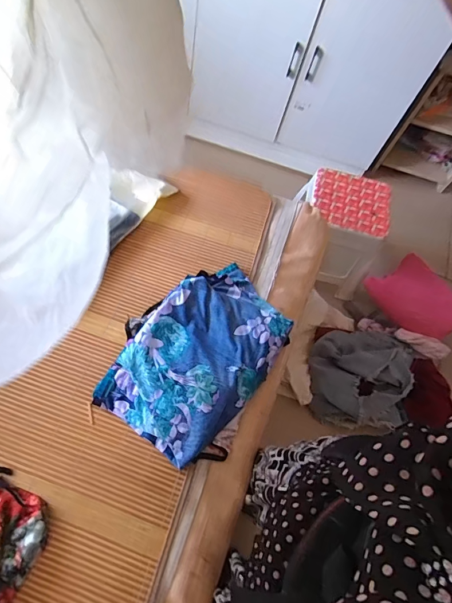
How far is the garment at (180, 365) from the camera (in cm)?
69.7
